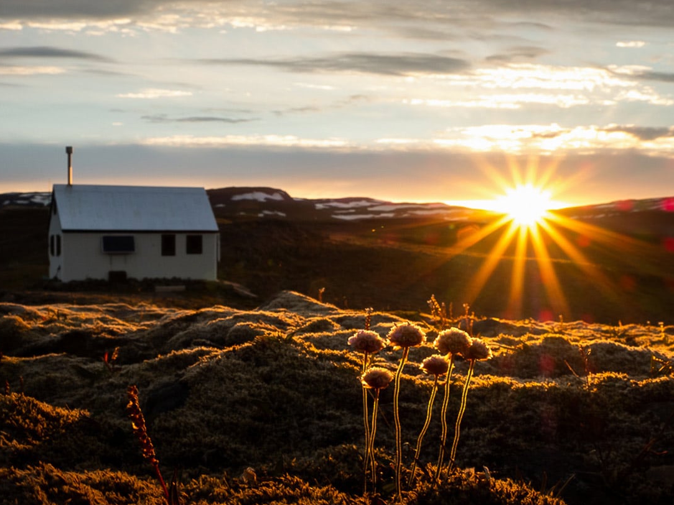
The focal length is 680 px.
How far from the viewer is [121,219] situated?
37341mm

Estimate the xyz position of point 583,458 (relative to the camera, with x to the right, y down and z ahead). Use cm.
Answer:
(225, 188, 619)

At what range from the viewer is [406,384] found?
321 inches

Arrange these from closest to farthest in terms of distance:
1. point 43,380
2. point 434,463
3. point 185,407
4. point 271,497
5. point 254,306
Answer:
point 271,497
point 434,463
point 185,407
point 43,380
point 254,306

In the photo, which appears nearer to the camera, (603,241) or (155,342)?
(155,342)

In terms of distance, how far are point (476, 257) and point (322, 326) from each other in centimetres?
3956

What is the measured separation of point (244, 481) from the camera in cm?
546

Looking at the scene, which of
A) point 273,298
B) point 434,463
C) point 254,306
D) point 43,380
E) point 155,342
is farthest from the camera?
point 254,306

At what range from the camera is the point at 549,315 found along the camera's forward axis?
31472 mm

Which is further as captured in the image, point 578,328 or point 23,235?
point 23,235

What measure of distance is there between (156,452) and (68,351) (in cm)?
691

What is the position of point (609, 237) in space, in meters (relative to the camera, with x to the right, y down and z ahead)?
(29.78, -1.66, 74.36)

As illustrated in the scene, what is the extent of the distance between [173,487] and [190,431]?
2.74 m

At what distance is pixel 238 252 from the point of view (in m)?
53.0

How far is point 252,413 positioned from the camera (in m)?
7.31

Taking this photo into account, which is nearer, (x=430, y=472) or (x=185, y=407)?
(x=430, y=472)

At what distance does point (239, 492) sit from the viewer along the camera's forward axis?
5.13m

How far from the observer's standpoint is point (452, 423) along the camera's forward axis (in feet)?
23.2

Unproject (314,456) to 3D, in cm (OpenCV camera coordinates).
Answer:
(-20, 185, 611)

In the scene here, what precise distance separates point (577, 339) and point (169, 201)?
31114mm

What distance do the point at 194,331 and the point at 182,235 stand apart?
2628cm

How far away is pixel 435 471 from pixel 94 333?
991 cm

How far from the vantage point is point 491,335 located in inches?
570
